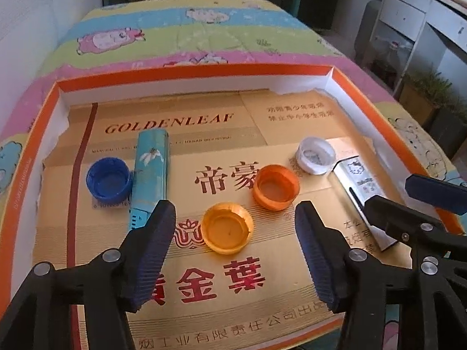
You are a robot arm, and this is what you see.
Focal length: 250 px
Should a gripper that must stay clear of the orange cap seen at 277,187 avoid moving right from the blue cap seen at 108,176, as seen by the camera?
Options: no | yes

yes

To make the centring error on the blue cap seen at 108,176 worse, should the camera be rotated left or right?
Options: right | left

right

